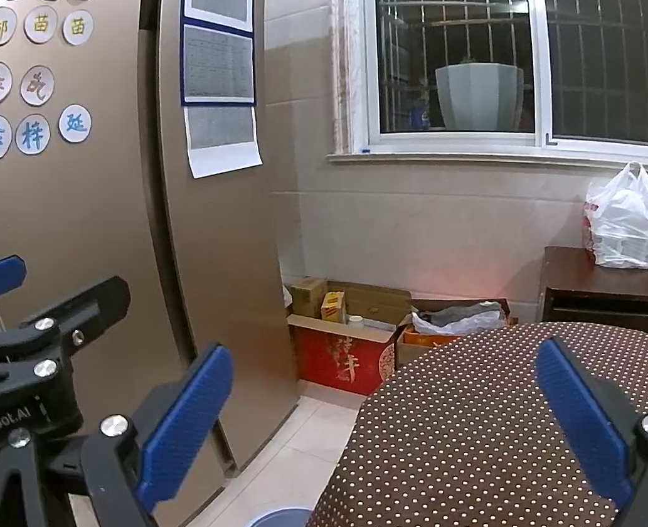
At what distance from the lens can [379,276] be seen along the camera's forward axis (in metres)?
1.55

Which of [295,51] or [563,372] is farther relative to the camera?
[295,51]

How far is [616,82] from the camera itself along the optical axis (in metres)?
0.95

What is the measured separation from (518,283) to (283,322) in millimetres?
852

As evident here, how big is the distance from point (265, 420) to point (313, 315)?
45.8cm

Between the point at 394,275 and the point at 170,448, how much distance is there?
1.47 meters

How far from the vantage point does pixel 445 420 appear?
0.40m

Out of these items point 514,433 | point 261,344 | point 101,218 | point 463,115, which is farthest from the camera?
point 463,115

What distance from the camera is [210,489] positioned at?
992 mm

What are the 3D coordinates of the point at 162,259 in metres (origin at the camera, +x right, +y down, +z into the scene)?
(-0.390, -0.005, 0.872)

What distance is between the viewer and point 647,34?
81.9 cm

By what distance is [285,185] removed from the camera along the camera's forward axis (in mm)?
1642

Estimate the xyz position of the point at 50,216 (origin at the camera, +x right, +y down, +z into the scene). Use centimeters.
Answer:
(-50.6, -7.3, 57.1)

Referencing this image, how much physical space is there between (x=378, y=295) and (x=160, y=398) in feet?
4.87

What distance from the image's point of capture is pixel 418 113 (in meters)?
1.44

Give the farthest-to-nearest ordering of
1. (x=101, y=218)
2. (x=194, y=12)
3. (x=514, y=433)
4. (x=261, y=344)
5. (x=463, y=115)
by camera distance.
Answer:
(x=463, y=115)
(x=261, y=344)
(x=194, y=12)
(x=101, y=218)
(x=514, y=433)

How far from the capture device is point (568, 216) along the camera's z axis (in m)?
1.10

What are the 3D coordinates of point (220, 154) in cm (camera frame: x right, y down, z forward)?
(-27.9, -28.0, 96.6)

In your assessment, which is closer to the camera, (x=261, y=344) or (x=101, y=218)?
(x=101, y=218)

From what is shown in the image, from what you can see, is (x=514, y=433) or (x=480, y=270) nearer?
(x=514, y=433)

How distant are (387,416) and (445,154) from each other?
105.7 cm

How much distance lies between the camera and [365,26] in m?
1.34

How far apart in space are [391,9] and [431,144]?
2.007ft
